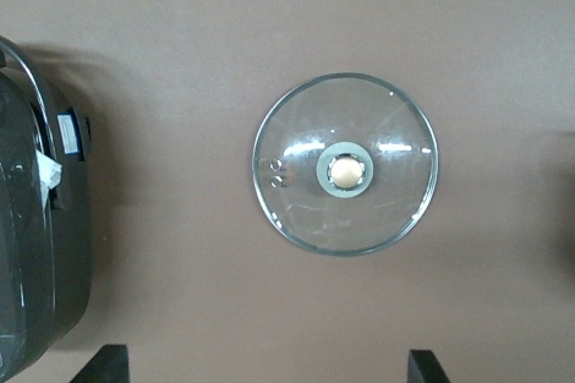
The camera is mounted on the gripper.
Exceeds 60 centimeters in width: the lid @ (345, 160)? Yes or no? no
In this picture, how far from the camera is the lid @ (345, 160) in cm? 56.7 centimeters
